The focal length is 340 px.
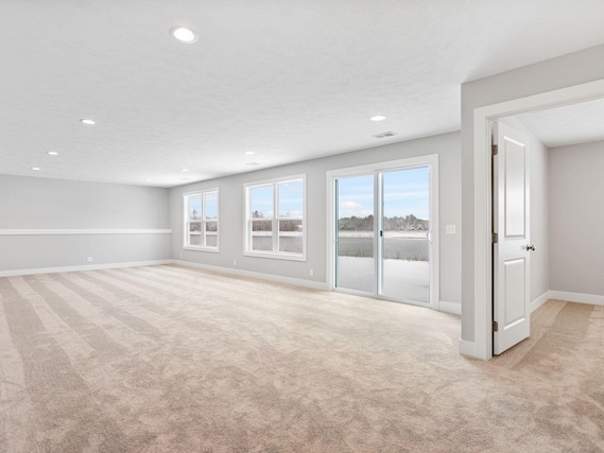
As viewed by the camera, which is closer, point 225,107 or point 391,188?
point 225,107

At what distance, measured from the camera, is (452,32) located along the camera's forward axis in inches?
90.3

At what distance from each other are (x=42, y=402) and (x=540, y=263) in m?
6.22

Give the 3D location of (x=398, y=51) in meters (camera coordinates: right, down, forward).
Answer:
(0.71, -1.30, 2.52)

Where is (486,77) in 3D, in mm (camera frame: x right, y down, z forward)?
(1625, -1311, 3022)

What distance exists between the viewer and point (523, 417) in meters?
2.14

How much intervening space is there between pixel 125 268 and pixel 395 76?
28.8 ft

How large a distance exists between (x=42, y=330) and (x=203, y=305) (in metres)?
1.92

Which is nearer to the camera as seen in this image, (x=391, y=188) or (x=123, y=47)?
(x=123, y=47)

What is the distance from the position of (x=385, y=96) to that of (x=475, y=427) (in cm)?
283

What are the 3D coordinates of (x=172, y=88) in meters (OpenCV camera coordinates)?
(-1.22, -1.30, 3.11)

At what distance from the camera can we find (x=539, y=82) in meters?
2.77

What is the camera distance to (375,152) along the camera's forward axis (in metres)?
5.51

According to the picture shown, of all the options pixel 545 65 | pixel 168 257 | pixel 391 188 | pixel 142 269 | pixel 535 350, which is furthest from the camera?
pixel 168 257

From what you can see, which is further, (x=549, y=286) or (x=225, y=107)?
(x=549, y=286)

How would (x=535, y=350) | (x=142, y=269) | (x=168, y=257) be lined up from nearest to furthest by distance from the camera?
(x=535, y=350) < (x=142, y=269) < (x=168, y=257)

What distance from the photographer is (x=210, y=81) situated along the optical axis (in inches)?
117

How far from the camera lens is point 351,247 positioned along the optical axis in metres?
10.1

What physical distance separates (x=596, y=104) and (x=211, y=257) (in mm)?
7964

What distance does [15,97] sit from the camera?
3212 millimetres

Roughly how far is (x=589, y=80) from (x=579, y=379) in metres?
2.26

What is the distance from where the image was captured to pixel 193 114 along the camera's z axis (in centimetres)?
382

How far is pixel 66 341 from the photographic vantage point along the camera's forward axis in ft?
11.0
